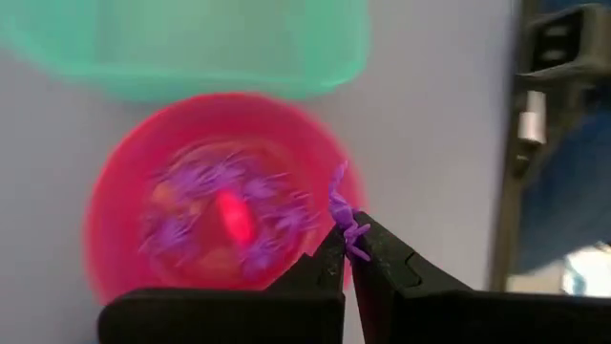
1. what is distance of the pink bowl at x=205, y=204 to the camera
(Unit: centimeters)
The pink bowl at x=205, y=204 appears at a camera distance of 16.6 cm.
2. Work out how much farther the spot at pixel x=259, y=161 lies from the camera than the spot at pixel x=135, y=159 does. (Unit: centimeters)
The spot at pixel x=259, y=161 is more remote from the camera than the spot at pixel x=135, y=159 by 4.3 cm.
3. Determine the distance from the pink bowl at x=205, y=204 to the small purple trinket at x=344, y=212. (Unit: centimeters)
The Euclidean distance from the pink bowl at x=205, y=204 to the small purple trinket at x=344, y=212 measures 9.2 cm.
4. What's the distance to the small purple trinket at x=344, y=212 from the camera position? (Unit: centimeters)
The small purple trinket at x=344, y=212 is at a depth of 10.4 cm.
5. What is the depth value of the spot at pixel x=585, y=96? (Unit: centimeters)
Looking through the camera, the spot at pixel x=585, y=96 is about 22.7 cm away.
6. How distant is the spot at pixel x=69, y=284 from the spot at pixel x=135, y=159? (Unit: centimeters)
As the crow flies, the spot at pixel x=135, y=159 to the spot at pixel x=69, y=284 is 7.9 cm.
7. Checking: how far is the spot at pixel x=63, y=329 from my camera right now? (Unit: centimeters)
Relative to the camera, the spot at pixel x=63, y=329 sits at a depth of 15.1 cm.
8. What depth would a depth sensor at the camera report for the spot at pixel x=69, y=284? (Unit: centimeters)
Seen from the camera, the spot at pixel x=69, y=284 lies at a depth of 15.2 cm.
